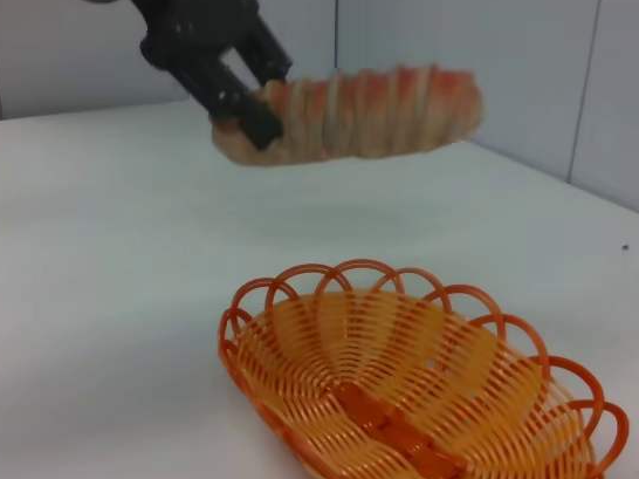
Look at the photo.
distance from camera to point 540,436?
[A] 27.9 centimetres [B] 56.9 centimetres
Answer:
[A] 27.9 centimetres
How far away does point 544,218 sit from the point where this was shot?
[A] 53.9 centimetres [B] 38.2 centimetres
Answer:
[A] 53.9 centimetres
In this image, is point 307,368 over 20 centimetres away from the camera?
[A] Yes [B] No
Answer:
[A] Yes
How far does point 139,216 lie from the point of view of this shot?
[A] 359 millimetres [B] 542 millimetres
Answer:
[B] 542 millimetres
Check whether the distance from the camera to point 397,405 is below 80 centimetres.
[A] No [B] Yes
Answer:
[B] Yes
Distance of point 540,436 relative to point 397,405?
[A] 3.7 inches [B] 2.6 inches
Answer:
[B] 2.6 inches
